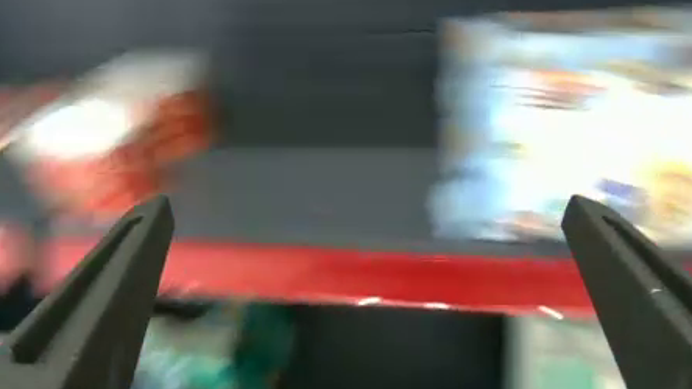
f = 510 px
**Question:** Could you figure out which of the red jar at (116, 139) and the tissue pack at (630, 123) is farther away?
**Answer:** the red jar

**Question:** Pixel (437, 280) — depth?
**Answer:** about 14.0 inches

**Question:** Camera distance of pixel (130, 66)?
**Answer:** about 18.2 inches

**Question:** Who's closer to the camera, pixel (674, 322) or pixel (555, 246)?
**Answer:** pixel (674, 322)

